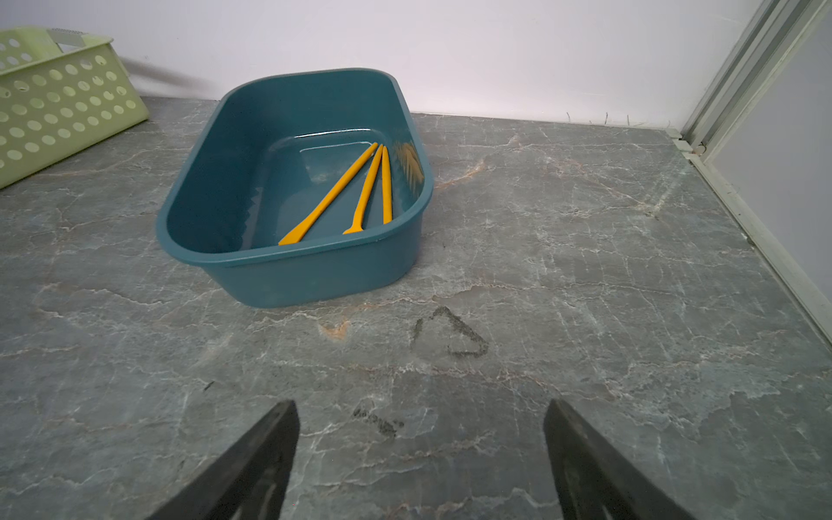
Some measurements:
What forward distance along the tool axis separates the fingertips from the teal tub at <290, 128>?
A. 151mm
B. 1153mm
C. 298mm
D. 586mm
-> C
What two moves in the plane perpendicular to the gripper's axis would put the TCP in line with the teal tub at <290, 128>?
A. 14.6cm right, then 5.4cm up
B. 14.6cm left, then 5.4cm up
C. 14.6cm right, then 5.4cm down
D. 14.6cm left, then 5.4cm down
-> B
